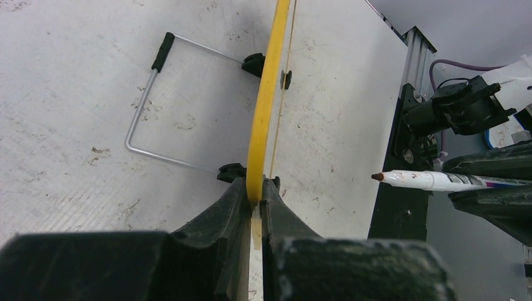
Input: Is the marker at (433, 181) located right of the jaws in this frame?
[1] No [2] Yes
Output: 2
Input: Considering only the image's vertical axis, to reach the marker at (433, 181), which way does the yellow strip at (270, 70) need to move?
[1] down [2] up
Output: 1
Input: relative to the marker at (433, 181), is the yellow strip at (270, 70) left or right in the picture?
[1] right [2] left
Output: 2
